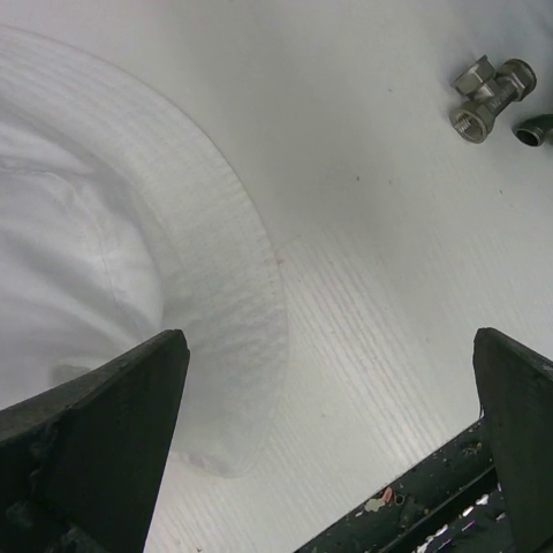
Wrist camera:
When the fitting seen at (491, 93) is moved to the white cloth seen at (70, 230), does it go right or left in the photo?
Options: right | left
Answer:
left
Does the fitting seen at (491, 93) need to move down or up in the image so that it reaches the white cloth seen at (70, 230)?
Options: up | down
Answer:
down
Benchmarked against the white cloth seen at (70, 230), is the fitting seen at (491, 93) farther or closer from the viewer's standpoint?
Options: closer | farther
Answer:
farther
